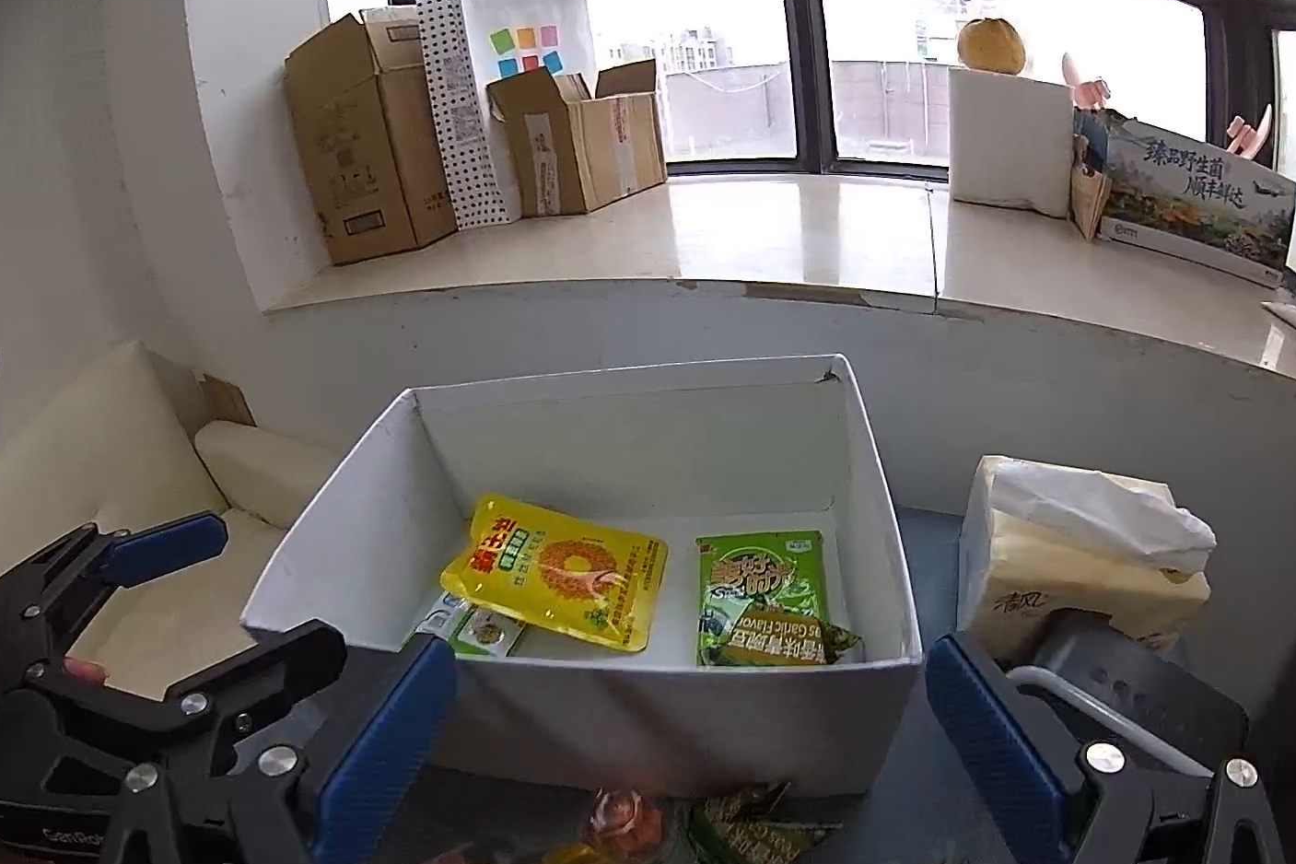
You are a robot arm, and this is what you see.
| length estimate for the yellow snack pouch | 0.122 metres. |
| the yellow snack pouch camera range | 0.326 metres. |
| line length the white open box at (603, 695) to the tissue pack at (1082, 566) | 0.222 metres. |
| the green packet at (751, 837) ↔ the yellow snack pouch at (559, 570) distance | 0.189 metres. |
